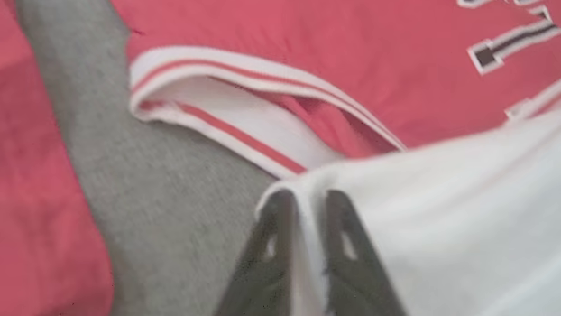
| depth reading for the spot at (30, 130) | 14.2 cm |
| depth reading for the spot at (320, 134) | 15.4 cm |
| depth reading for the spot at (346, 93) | 16.5 cm |
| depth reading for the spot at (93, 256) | 12.5 cm |
